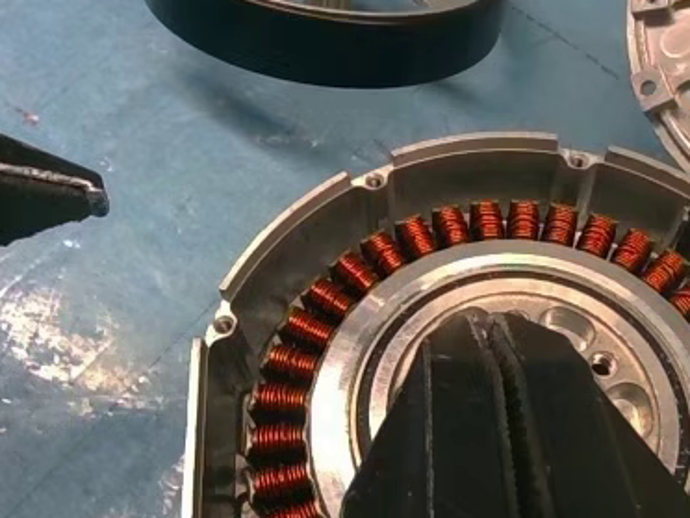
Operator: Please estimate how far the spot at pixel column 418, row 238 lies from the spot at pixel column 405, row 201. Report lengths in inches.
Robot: Just about 0.3in.
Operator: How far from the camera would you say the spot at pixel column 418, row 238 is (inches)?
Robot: Around 4.9in.
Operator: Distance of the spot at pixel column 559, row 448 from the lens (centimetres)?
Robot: Depth: 6.6cm.
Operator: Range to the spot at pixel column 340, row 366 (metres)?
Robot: The spot at pixel column 340, row 366 sits about 0.112m away.
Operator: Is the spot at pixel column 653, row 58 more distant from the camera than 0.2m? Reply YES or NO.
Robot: NO
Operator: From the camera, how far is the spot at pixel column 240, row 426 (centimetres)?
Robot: Estimated at 11.1cm.
